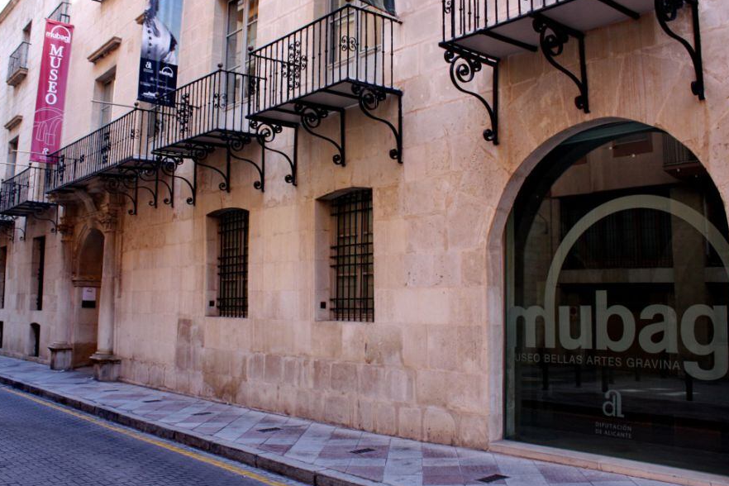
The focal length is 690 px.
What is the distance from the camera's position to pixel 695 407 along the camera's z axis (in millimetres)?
6586

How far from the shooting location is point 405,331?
8.70 metres

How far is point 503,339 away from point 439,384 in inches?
36.8

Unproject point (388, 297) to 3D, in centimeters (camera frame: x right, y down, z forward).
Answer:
(31, 71, 894)

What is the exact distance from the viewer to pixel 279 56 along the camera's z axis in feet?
35.6

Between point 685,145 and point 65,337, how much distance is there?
1606 cm

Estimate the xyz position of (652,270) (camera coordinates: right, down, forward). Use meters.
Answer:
(2.88, 0.27, 7.00)

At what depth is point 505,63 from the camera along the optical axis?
7760 mm

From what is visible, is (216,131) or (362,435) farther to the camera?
(216,131)

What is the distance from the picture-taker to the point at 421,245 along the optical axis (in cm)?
859

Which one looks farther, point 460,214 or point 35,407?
point 35,407

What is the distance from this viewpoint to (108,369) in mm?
15147

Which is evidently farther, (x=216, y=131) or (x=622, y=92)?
(x=216, y=131)

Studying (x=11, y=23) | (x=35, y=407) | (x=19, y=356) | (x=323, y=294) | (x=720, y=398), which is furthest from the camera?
(x=11, y=23)

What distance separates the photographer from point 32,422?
1040 cm

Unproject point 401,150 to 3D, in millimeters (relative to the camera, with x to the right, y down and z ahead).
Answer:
(473, -1200, 8904)

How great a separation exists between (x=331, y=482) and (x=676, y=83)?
493 cm

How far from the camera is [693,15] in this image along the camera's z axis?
6194 millimetres

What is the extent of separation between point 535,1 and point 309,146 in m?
4.11

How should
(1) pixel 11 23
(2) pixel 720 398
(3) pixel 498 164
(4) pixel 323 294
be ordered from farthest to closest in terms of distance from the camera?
(1) pixel 11 23 → (4) pixel 323 294 → (3) pixel 498 164 → (2) pixel 720 398

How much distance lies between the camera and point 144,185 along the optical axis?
15.2 m

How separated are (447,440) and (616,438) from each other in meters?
1.88

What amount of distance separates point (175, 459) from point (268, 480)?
1.50 meters
